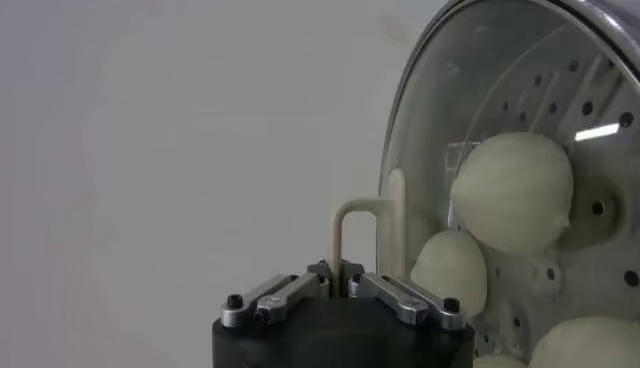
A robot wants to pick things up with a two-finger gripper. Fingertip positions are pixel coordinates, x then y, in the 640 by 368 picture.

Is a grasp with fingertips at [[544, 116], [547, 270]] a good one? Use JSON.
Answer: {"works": false, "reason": "slips"}

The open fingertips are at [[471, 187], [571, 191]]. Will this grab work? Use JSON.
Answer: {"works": true}

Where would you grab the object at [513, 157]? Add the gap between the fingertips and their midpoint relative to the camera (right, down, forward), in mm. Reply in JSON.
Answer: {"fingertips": [[494, 255], [509, 122]], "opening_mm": 86, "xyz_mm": [116, 3, 211]}

